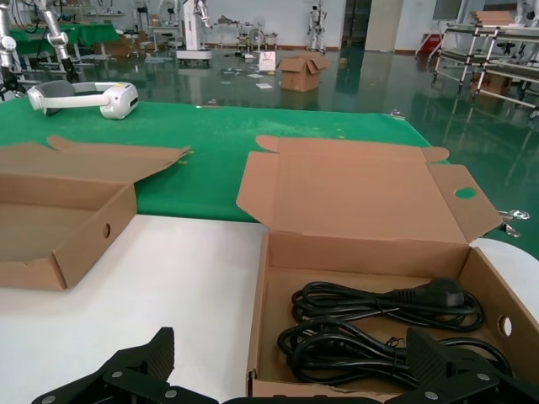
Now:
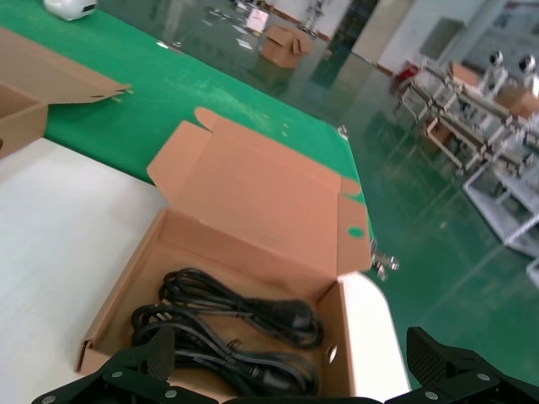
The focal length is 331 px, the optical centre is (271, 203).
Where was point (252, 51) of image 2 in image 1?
[273, 89]
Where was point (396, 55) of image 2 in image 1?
[411, 34]
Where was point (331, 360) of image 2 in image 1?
[508, 333]
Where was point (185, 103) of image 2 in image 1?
[241, 144]
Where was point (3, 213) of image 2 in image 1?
[130, 285]
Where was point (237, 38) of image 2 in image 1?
[256, 83]
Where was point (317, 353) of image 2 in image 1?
[485, 330]
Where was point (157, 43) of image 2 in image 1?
[196, 106]
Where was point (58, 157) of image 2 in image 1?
[155, 225]
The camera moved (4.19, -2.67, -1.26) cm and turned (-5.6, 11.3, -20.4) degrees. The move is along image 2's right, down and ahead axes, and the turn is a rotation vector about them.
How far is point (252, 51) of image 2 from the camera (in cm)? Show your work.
Match in image 1: (273, 89)
Lens distortion: small
With the camera's turn undone = (273, 89) rotated by (5.6, -11.3, 20.4) degrees = (255, 48)
Disparity in x = 255 - 252 = 3 px, too small to triangulate
Depth ~ 470.9 cm
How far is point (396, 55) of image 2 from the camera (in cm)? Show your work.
Match in image 1: (411, 34)
Lens distortion: small
With the camera's turn undone = (411, 34) rotated by (5.6, -11.3, 20.4) degrees = (398, 55)
Disparity in x = 398 - 396 = 2 px, too small to triangulate
Depth ~ 624.1 cm
